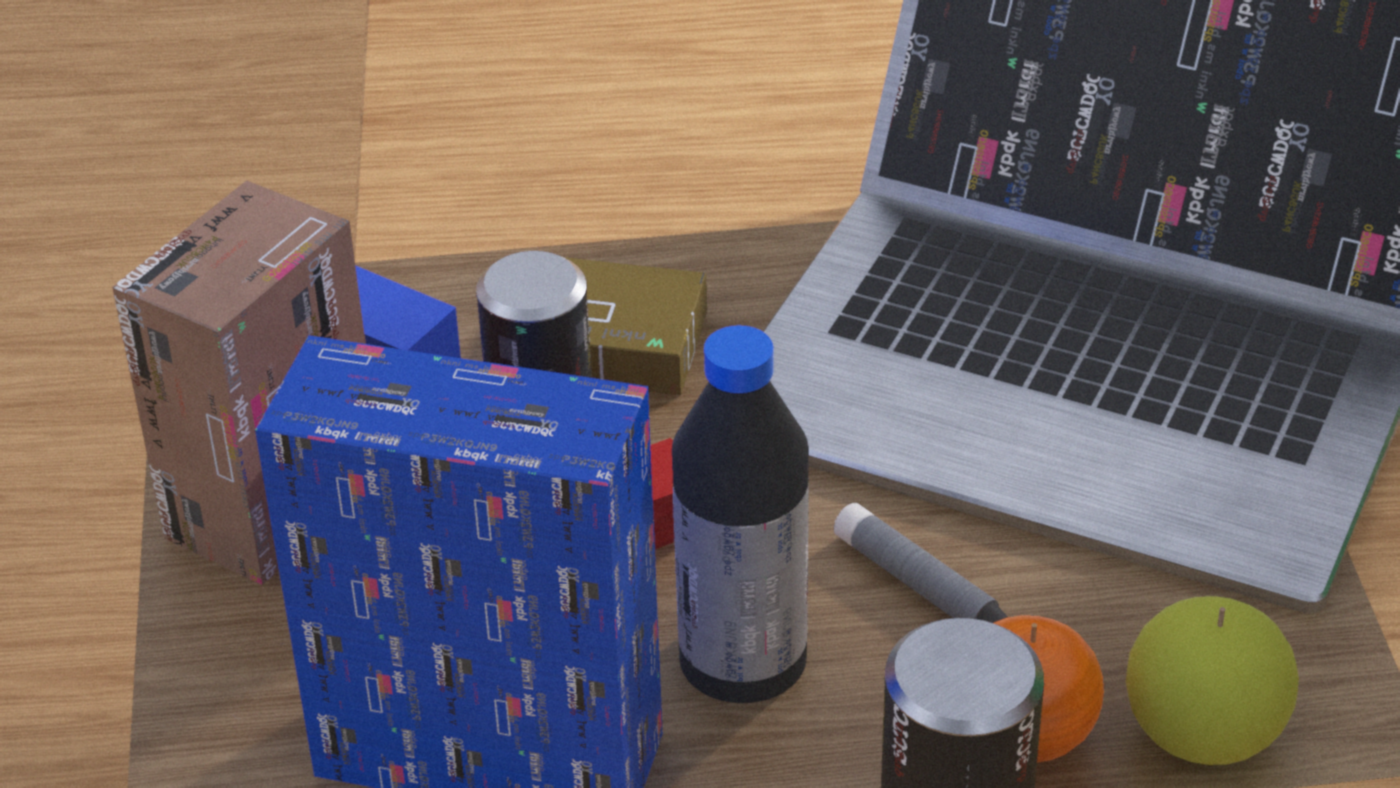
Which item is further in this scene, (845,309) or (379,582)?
(845,309)

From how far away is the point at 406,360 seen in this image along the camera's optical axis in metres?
1.133

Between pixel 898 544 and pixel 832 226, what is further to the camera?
pixel 832 226

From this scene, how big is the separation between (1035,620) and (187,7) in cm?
187.7

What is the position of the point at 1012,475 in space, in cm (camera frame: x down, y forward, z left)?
(4.1, 137.0, -15.8)

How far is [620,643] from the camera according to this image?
3.737ft

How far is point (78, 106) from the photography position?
275.3 cm

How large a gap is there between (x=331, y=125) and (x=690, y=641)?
1551 mm

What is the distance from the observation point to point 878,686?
4.193 feet

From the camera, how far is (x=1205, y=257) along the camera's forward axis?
58.52 inches

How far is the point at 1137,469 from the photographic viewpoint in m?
1.371

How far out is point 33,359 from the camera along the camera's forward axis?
8.036ft

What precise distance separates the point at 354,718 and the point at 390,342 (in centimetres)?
24.0

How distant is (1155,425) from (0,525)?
1217 millimetres

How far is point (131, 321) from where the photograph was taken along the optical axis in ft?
4.150

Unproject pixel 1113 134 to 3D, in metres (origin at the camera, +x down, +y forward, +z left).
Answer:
(-0.144, 1.499, -0.229)

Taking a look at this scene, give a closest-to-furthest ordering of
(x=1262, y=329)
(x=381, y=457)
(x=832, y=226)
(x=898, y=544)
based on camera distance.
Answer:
(x=381, y=457), (x=898, y=544), (x=1262, y=329), (x=832, y=226)

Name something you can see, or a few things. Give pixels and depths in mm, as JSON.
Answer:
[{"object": "box", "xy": [643, 322], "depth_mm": 1442}]
